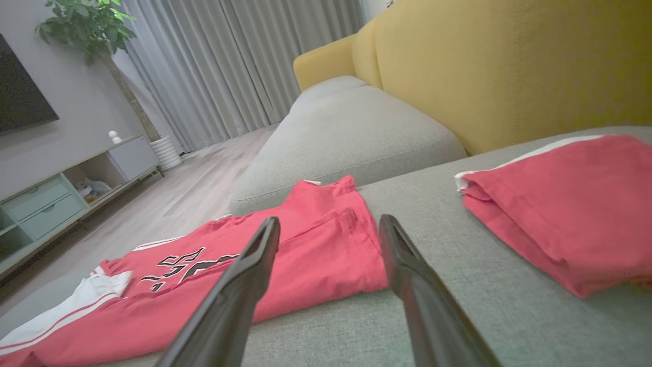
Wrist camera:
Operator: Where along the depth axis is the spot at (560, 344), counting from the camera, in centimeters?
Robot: 12.3 cm
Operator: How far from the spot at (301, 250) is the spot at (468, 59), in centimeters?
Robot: 50.7 cm
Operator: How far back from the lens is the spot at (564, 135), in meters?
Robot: 0.344 m
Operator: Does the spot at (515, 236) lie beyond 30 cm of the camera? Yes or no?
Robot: no
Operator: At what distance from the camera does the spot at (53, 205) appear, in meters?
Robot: 1.643 m
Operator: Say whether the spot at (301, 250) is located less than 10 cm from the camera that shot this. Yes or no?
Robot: no
